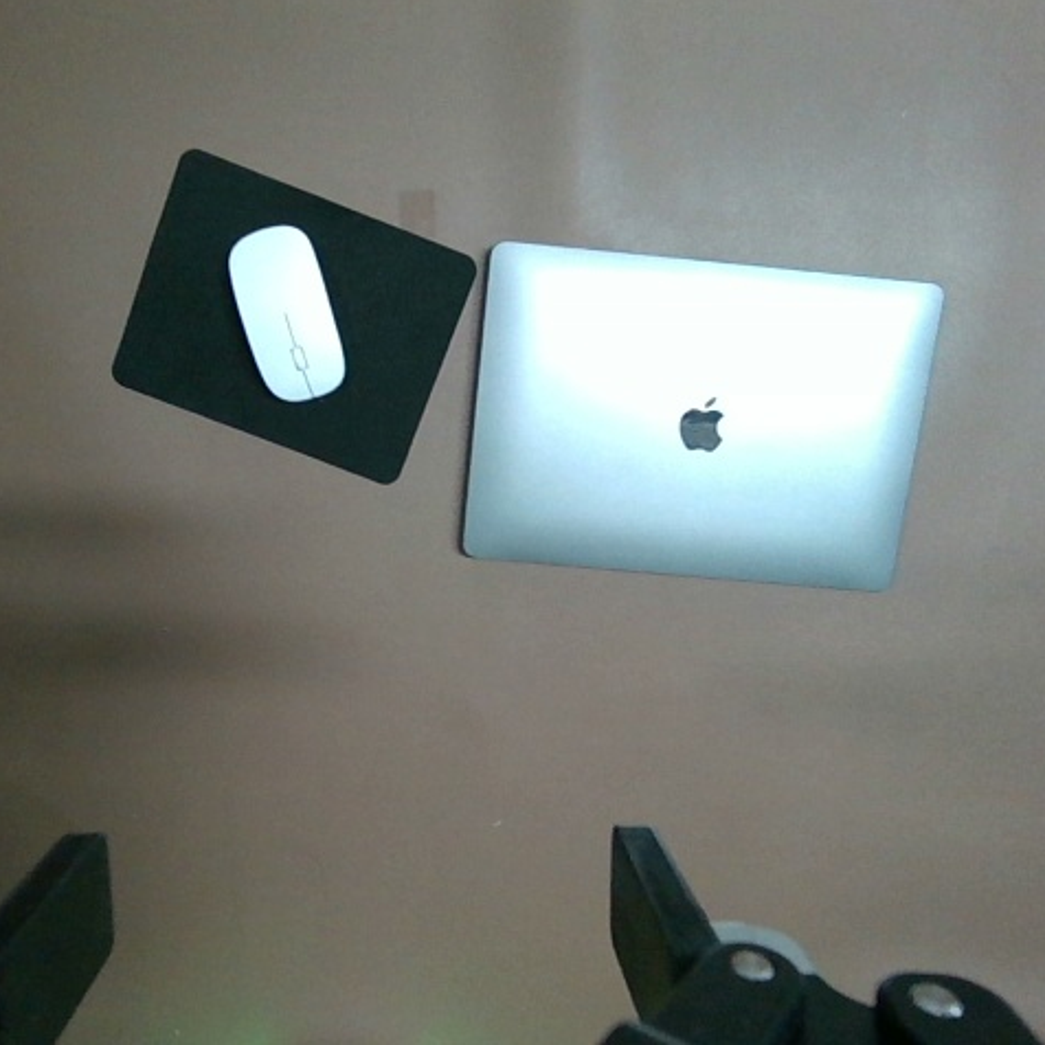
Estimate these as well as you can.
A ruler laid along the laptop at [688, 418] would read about 30.0 cm.
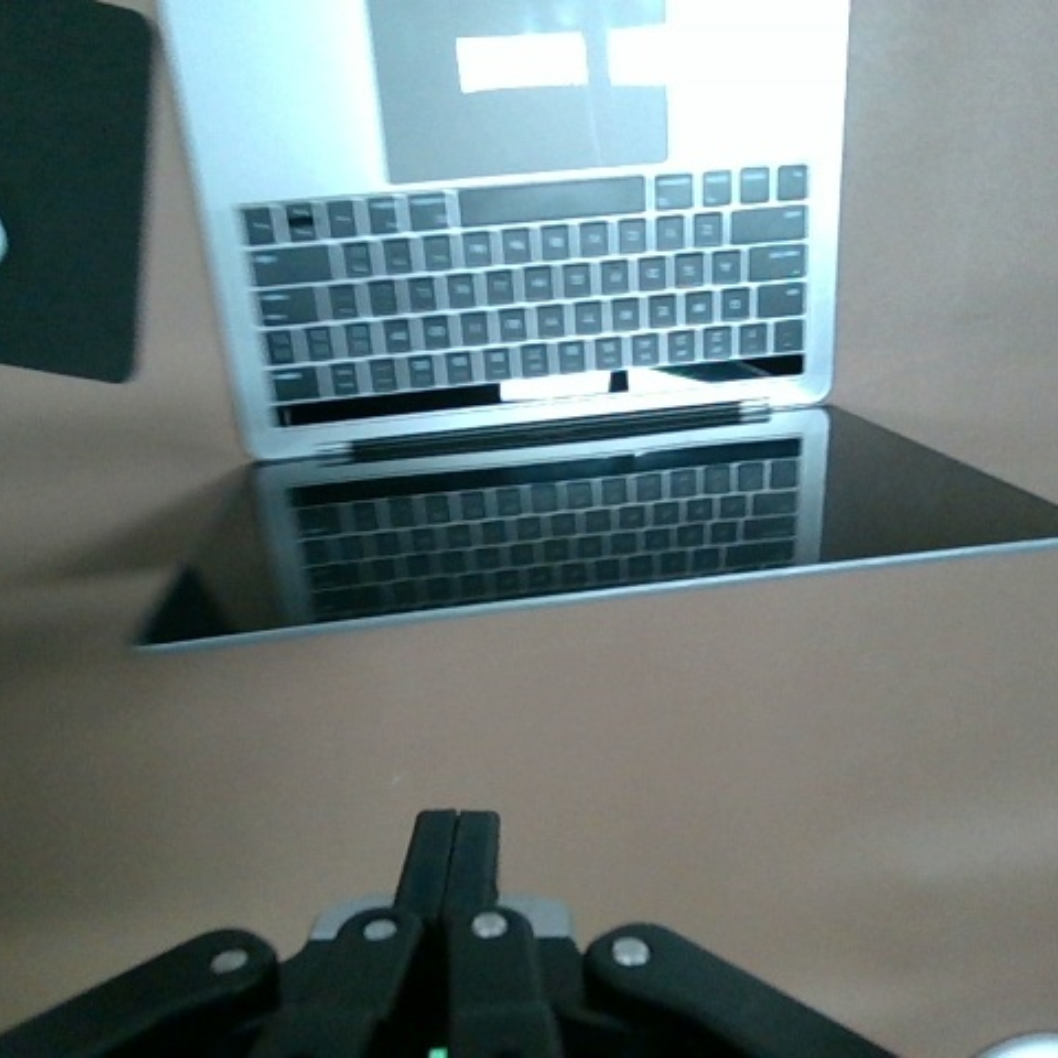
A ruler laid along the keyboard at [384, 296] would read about 27.1 cm.
